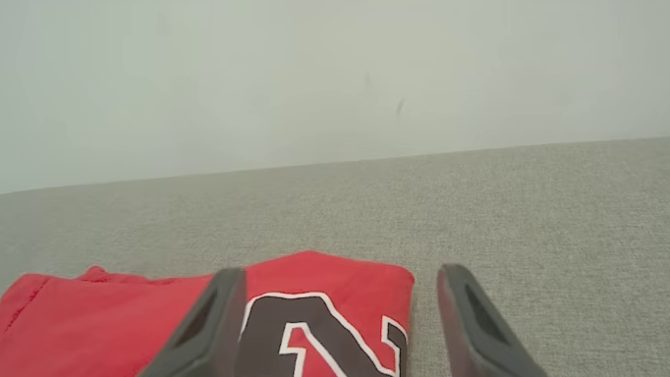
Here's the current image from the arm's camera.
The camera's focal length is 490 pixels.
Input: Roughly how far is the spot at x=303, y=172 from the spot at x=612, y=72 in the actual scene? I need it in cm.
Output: About 36.1 centimeters
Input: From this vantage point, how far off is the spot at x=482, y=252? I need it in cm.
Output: About 26.2 centimeters
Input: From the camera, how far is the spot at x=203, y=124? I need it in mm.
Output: About 669 millimeters
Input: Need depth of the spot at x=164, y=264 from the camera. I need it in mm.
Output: About 309 millimeters
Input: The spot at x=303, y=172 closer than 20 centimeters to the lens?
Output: Nope
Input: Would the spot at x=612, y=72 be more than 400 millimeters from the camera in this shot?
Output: Yep
